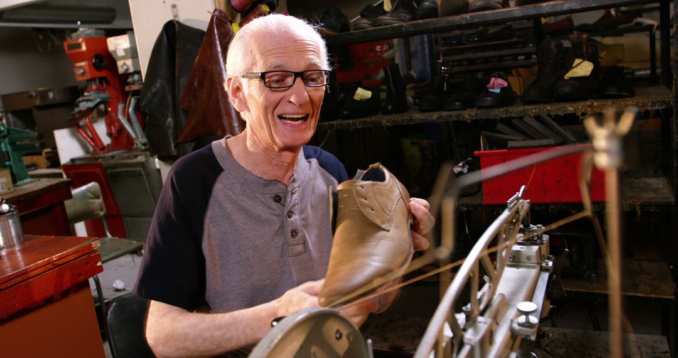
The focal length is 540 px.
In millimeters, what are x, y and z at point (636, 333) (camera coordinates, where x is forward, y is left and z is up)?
(2383, -1314, -680)

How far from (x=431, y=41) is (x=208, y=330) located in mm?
2917

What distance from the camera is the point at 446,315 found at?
1.84 feet

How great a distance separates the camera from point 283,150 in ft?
4.09

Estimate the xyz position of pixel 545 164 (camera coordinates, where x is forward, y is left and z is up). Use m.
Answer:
(2.13, -0.81, 0.06)

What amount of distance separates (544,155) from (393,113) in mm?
2132

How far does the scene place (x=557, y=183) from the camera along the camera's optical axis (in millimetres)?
2223

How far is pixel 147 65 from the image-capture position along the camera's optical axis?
2922 mm

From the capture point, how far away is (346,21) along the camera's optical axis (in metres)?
2.60

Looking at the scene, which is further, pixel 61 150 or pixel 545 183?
pixel 61 150

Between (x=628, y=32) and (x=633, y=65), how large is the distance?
40cm

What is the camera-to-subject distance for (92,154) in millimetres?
4305

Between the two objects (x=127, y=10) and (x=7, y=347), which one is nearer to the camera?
(x=7, y=347)

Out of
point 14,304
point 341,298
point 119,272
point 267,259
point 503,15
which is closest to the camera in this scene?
point 341,298

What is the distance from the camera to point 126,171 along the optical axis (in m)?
3.89

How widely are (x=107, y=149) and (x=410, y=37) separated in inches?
103

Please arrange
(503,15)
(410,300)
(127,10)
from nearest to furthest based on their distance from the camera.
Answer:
(503,15) < (410,300) < (127,10)

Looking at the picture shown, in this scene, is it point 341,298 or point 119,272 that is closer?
point 341,298

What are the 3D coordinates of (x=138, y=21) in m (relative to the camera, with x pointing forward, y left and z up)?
(2.91, 1.08, 0.85)

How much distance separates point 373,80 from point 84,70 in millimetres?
2357

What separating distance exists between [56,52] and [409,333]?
5.55 metres

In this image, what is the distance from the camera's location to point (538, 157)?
47cm

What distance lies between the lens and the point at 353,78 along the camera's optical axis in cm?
384
